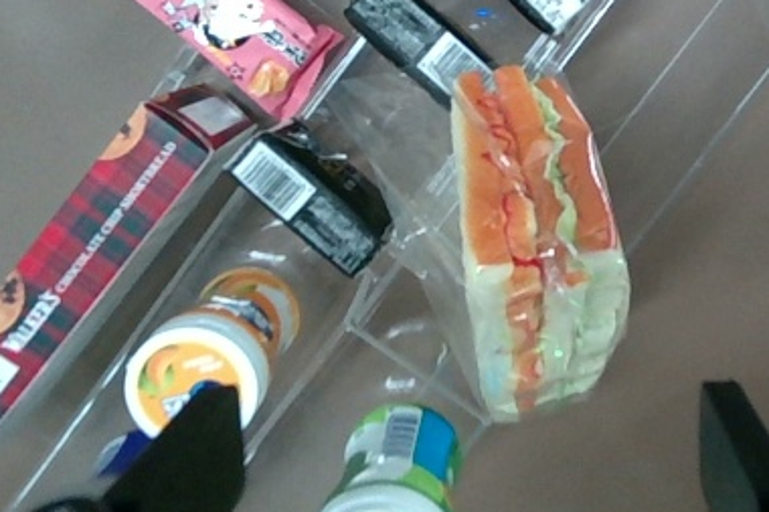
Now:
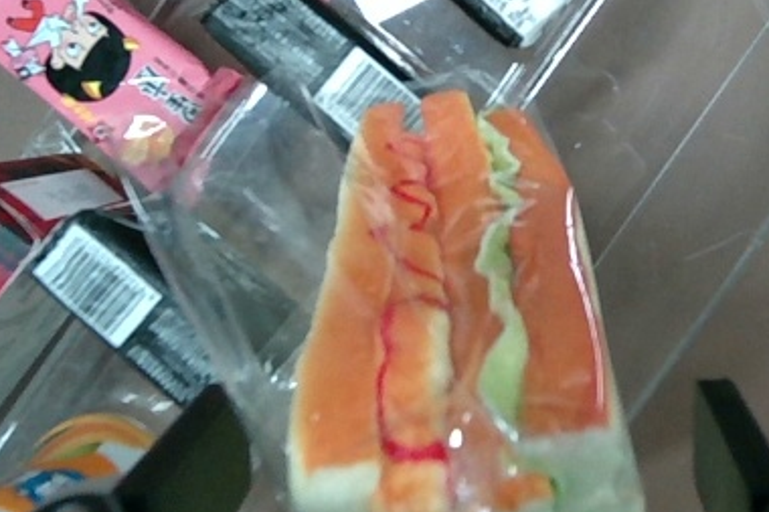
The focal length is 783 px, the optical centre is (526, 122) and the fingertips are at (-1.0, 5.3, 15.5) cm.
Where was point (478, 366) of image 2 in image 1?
[554, 223]
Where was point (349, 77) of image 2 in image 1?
[441, 51]
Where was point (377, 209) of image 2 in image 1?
[482, 141]
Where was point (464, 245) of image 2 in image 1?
[535, 164]
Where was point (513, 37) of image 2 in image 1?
[548, 28]
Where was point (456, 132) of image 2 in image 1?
[519, 94]
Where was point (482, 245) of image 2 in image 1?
[546, 165]
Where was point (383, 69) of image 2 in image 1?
[464, 47]
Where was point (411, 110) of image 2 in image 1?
[486, 76]
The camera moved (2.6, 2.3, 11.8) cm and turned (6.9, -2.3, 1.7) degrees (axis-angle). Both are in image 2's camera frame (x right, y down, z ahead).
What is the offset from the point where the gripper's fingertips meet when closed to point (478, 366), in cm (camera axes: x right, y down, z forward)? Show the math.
Match in image 1: (554, 223)
Lens distortion: small
With the camera's turn undone = (554, 223) rotated by (-6.9, 2.3, -1.7) degrees = (591, 320)
Parallax in x = 591 - 478 = 113 px
Pixels from centre = 591 - 526 = 65 px
Depth = (focal length · move right - pixels from centre · move ahead) / parallax = (783 · 2.6 - 65 · 11.8) / 113 = (2035.8 - 767) / 113 = 1268.8 / 113 = 11.2 cm
Right of the camera = (x - centre x) · depth / focal length = (478 - 526) · 11.2 / 783 = -0.7 cm
Down from the camera = (y - centre y) · depth / focal length = (366 - 122) · 11.2 / 783 = 3.5 cm
Offset = (right, down, depth) - fingertips = (-0.7, 3.5, 11.2) - (-1.0, 5.3, 15.5) = (0.3, -1.8, -4.3) cm
Would closing now pinch that exact spot? no
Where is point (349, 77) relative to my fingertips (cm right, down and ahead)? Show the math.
Match in image 1: (441, 51)
Lens distortion: small
With the camera's turn undone = (441, 51) rotated by (-6.9, 2.3, -1.7) degrees = (472, 148)
Parallax in x = 472 - 349 = 123 px
Pixels from centre = 472 - 526 = -54 px
Depth = (focal length · move right - pixels from centre · move ahead) / parallax = (783 · 2.6 - (-54) · 11.8) / 123 = (2035.8 - (-637.2)) / 123 = 2673 / 123 = 21.7 cm
Right of the camera = (x - centre x) · depth / focal length = (349 - 526) · 21.7 / 783 = -4.9 cm
Down from the camera = (y - centre y) · depth / focal length = (77 - 122) · 21.7 / 783 = -1.2 cm
Offset = (right, down, depth) - fingertips = (-4.9, -1.2, 21.7) - (-1.0, 5.3, 15.5) = (-3.9, -6.5, 6.2) cm
Would closing now pinch that exact spot? no
